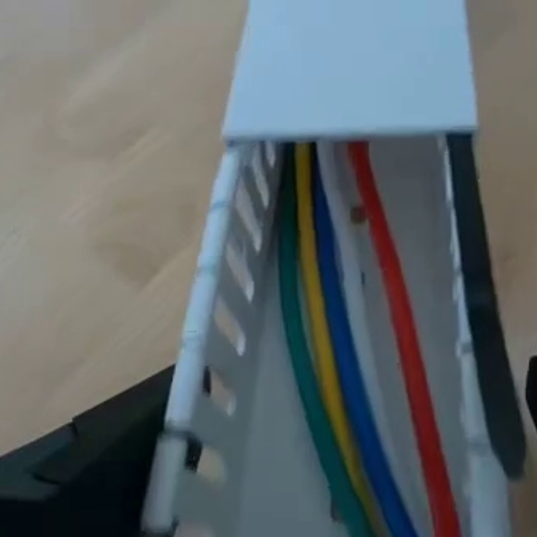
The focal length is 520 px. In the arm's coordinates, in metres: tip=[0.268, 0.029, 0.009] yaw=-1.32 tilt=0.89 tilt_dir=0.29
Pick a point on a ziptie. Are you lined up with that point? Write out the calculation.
Ziptie: at (493, 368)
Going straight down, the gripper lands at: (375, 398)
Offset right in the picture: about 0.019 m
Offset up in the picture: about -0.008 m (measured in the arm's xy plane; from this camera angle, the point appears above the landing spot)
Picture right, in the arm's axes = (cos(yaw), sin(yaw)) = (cos(-1.32), sin(-1.32)) = (0.248, -0.969)
Picture up, in the arm's axes = (-sin(yaw), cos(yaw)) = (0.969, 0.248)
Move = offset right * picture right + offset up * picture up = 0.019 * (0.248, -0.969) + (-0.008) * (0.969, 0.248) = (-0.003, -0.020) m
Target = tip + move = (0.268, 0.029) + (-0.003, -0.020) = (0.265, 0.009) m
Length of the move = sqrt((-0.003)^2 + (-0.020)^2) = 0.02022 m
Lined up (within 0.02 m)? 0.02022 >= 0.02, so no
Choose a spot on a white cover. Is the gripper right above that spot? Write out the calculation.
White cover: at (349, 72)
Going straight down, the gripper lands at: (375, 398)
Offset right in the picture: about -0.003 m
Offset up in the picture: about 0.052 m
Picture right, in the arm's axes = (cos(yaw), sin(yaw)) = (cos(-1.32), sin(-1.32)) = (0.248, -0.969)
Picture up, in the arm's axes = (-sin(yaw), cos(yaw)) = (0.969, 0.248)
Move = offset right * picture right + offset up * picture up = -0.003 * (0.248, -0.969) + 0.052 * (0.969, 0.248) = (0.050, 0.016) m
Target = tip + move = (0.268, 0.029) + (0.050, 0.016) = (0.318, 0.045) m
Length of the move = sqrt(0.050^2 + 0.016^2) = 0.052 m
Lined up (within 0.02 m)? 0.052 >= 0.02, so no
